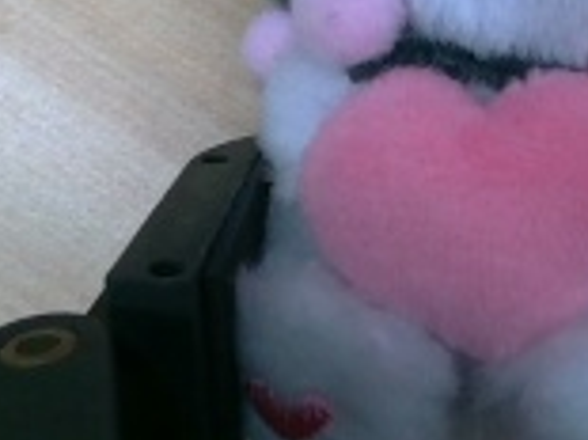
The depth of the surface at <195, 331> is 7.4 cm.
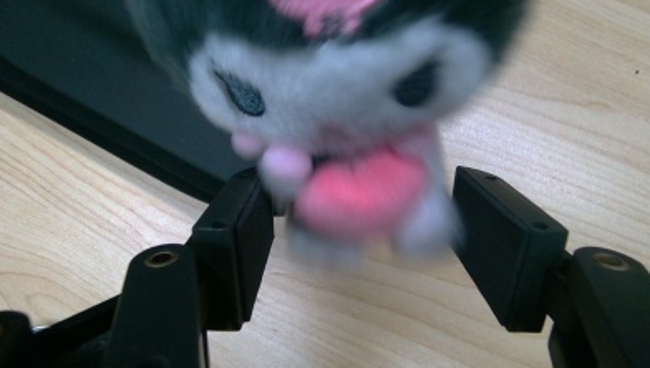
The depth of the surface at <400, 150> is 8.5 cm.
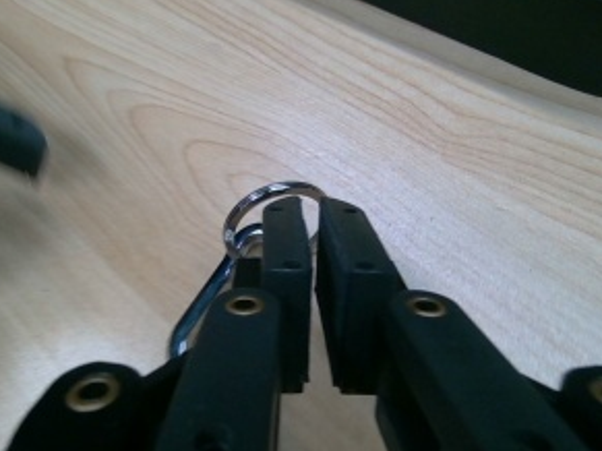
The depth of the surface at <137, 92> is 16.6 cm.
